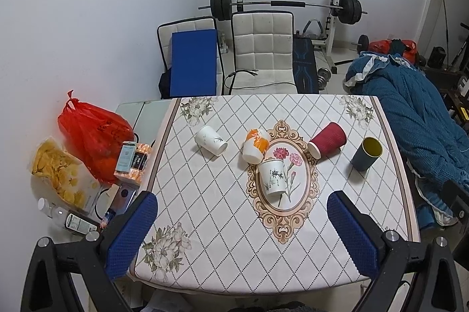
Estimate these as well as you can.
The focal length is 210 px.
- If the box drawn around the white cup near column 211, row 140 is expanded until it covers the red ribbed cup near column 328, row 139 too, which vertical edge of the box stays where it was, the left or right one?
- Left
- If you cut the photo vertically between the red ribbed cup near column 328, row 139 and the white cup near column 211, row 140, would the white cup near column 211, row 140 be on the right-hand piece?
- No
